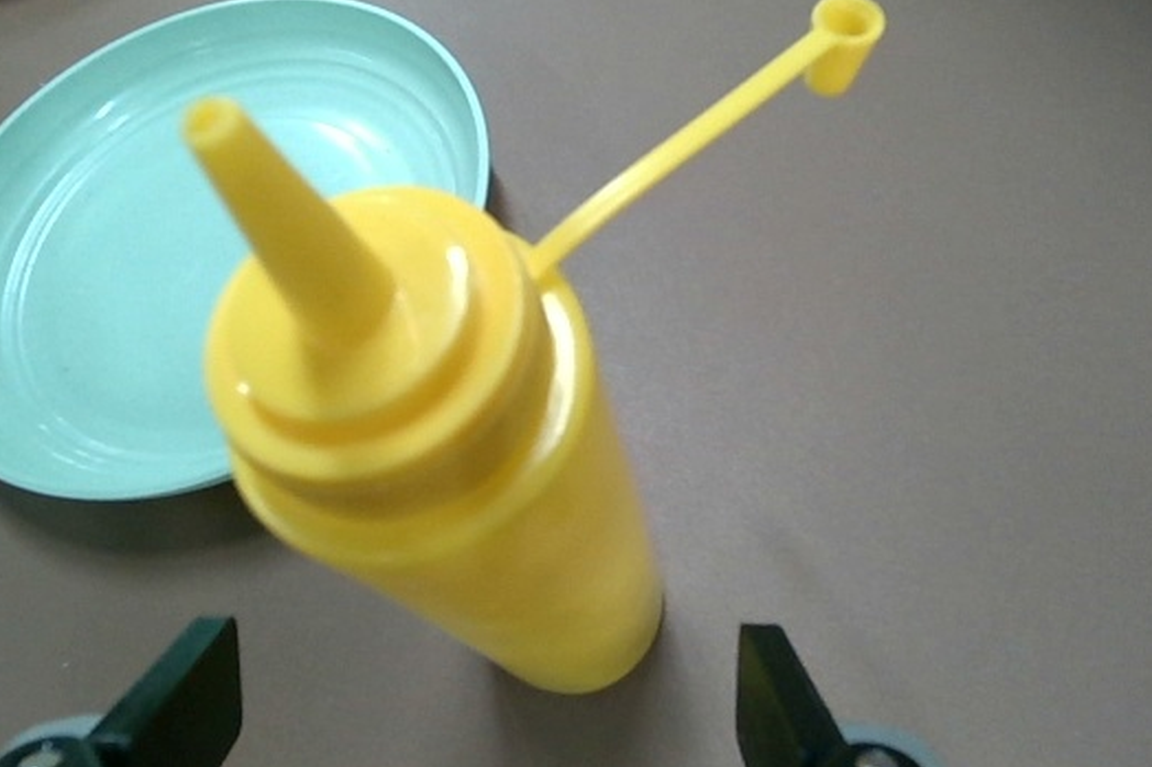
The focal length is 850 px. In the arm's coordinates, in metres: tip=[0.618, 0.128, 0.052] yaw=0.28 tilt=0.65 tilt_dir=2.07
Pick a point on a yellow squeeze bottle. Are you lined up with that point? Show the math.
Yellow squeeze bottle: pixel (403, 383)
Going straight down, the gripper lands at: (496, 643)
Offset right in the picture ~ 0.012 m, after correcting for the viewing angle (in raw pixels, the point is left of the landing spot)
Offset up in the picture ~ 0.008 m
Picture right, in the arm's axes = (cos(yaw), sin(yaw)) = (cos(0.28), sin(0.28)) = (0.961, 0.276)
Picture up, in the arm's axes = (-sin(yaw), cos(yaw)) = (-0.276, 0.961)
Move = offset right * picture right + offset up * picture up = 0.012 * (0.961, 0.276) + 0.008 * (-0.276, 0.961) = (0.009, 0.011) m
New position = tip + move = (0.618, 0.128) + (0.009, 0.011) = (0.627, 0.139) m
Distance to move = sqrt(0.009**2 + 0.011**2) = 0.014 m
Lined up (within 0.02 m)? 0.014 < 0.02, so yes
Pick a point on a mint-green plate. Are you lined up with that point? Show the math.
Mint-green plate: pixel (80, 251)
Going straight down, the gripper lands at: (496, 643)
Offset right in the picture ~ -0.166 m
Offset up in the picture ~ 0.149 m
Picture right, in the arm's axes = (cos(yaw), sin(yaw)) = (cos(0.28), sin(0.28)) = (0.961, 0.276)
Picture up, in the arm's axes = (-sin(yaw), cos(yaw)) = (-0.276, 0.961)
Move = offset right * picture right + offset up * picture up = -0.166 * (0.961, 0.276) + 0.149 * (-0.276, 0.961) = (-0.201, 0.097) m
New position = tip + move = (0.618, 0.128) + (-0.201, 0.097) = (0.417, 0.225) m
Distance to move = sqrt((-0.201)**2 + 0.097**2) = 0.223 m
Lined up (within 0.02 m)? 0.223 >= 0.02, so no
